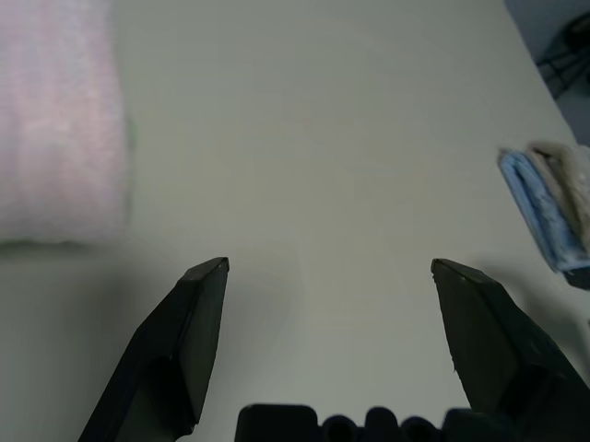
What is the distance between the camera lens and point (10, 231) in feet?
0.578

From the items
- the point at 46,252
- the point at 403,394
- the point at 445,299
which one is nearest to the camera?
the point at 445,299

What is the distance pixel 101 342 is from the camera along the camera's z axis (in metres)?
0.192

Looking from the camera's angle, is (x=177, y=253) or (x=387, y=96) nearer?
(x=177, y=253)

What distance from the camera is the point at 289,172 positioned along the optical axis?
0.989 feet

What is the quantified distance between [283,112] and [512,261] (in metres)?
0.315

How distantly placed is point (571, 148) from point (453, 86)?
173 millimetres

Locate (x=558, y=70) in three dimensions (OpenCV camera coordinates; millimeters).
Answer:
(1389, -825, 1894)

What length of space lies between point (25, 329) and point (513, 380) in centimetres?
20.7

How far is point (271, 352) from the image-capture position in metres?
0.235

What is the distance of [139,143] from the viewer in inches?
9.65

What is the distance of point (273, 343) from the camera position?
238 millimetres

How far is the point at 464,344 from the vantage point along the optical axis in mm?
97

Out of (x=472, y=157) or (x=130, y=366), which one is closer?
(x=130, y=366)

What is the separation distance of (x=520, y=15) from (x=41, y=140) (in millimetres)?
2292

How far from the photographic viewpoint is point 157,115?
0.260 m

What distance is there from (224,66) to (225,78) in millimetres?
13

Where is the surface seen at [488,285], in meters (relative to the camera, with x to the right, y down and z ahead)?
(0.050, 0.015, 0.093)

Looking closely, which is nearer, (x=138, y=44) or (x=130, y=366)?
(x=130, y=366)

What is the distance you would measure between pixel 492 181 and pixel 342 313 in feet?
1.063

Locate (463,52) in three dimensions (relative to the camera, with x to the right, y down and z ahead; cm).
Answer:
(27.6, -28.5, 58.9)

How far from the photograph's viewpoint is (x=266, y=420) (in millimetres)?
62

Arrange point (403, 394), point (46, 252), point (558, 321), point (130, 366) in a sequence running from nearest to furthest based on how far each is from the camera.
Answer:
point (130, 366), point (46, 252), point (403, 394), point (558, 321)
